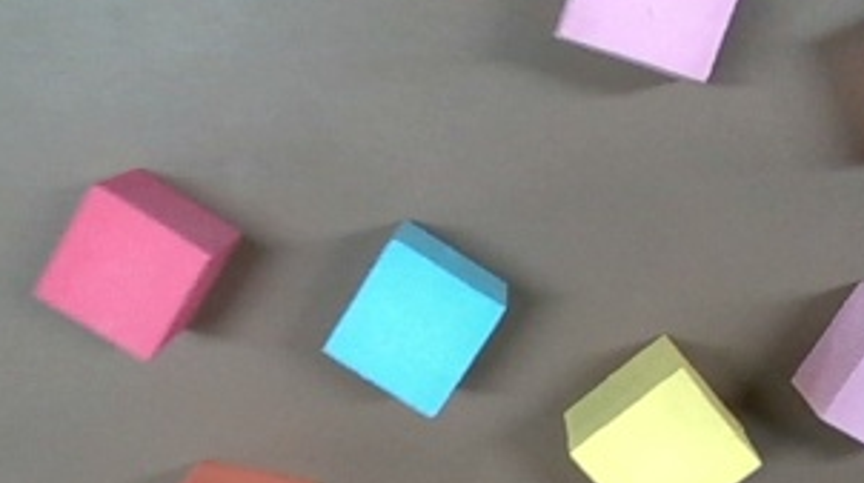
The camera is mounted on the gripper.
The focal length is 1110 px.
> Along the image's horizontal, which way should someone push the pink block at x=141, y=255 to move it toward the light blue block at x=427, y=310, right or left?
A: right
B: left
A
> Starting at the pink block at x=141, y=255 in the picture, which direction, right or left, leads horizontally to the light blue block at x=427, y=310?
A: left
B: right
B
